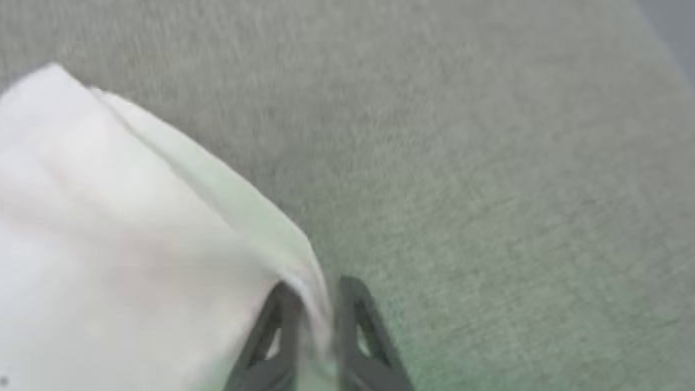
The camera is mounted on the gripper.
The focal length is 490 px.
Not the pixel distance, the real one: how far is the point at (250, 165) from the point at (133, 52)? 2.1 inches
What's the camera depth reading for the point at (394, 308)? 5.2 inches
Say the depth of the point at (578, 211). 5.9 inches
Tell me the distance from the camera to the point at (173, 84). 5.8 inches
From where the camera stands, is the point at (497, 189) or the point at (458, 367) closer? the point at (458, 367)
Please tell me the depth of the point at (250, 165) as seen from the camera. 5.5 inches
